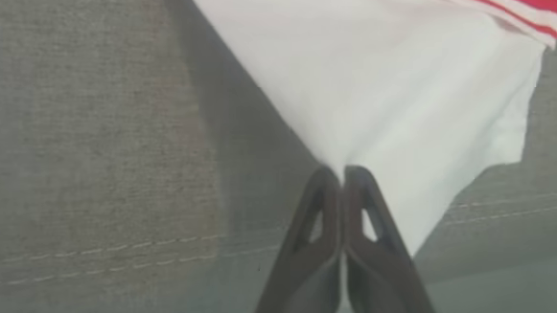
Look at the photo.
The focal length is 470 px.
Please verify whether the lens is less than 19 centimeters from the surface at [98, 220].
Yep.
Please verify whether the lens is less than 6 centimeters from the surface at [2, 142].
Nope.
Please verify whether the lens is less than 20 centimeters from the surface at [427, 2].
Yep.
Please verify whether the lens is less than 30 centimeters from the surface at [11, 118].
Yep.
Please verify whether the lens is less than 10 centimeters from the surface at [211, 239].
Nope.
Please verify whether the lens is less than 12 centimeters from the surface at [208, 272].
Nope.
